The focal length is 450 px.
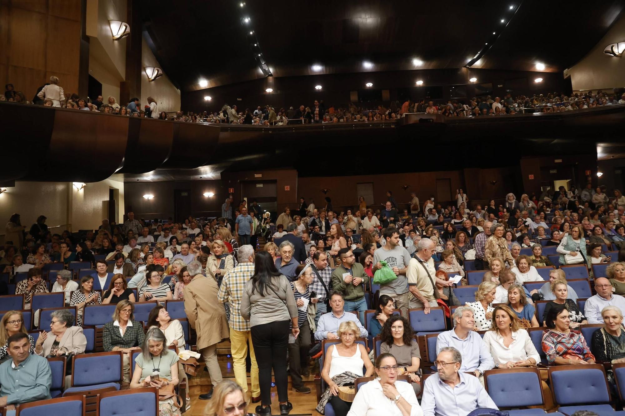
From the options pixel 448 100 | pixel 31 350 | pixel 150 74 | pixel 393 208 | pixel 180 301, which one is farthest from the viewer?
pixel 448 100

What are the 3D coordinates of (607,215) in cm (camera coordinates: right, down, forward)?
(606, 15, 926)

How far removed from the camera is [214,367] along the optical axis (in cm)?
423

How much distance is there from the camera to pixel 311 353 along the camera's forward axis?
14.2ft

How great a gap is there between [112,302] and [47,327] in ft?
2.34

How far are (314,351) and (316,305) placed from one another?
555 millimetres

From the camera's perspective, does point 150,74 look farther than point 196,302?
Yes

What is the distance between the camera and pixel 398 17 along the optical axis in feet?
48.5

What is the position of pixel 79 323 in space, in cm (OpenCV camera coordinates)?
(-274, 136, 529)

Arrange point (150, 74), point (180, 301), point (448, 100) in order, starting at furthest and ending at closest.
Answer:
point (448, 100) > point (150, 74) > point (180, 301)

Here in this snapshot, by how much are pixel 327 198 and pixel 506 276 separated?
9918 mm

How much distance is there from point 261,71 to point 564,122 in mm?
11010

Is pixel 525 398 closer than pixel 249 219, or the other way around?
pixel 525 398

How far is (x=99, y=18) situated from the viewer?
11.4m

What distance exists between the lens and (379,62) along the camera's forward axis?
17.8 m

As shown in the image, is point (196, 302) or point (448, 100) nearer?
point (196, 302)

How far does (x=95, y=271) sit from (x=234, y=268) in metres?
4.25

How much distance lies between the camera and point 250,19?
14.3 metres

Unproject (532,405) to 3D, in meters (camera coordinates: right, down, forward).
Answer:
(1.60, 1.44, 3.27)

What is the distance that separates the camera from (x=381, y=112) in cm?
1538

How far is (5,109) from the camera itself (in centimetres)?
804

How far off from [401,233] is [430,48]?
11108mm

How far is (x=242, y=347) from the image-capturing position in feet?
13.0
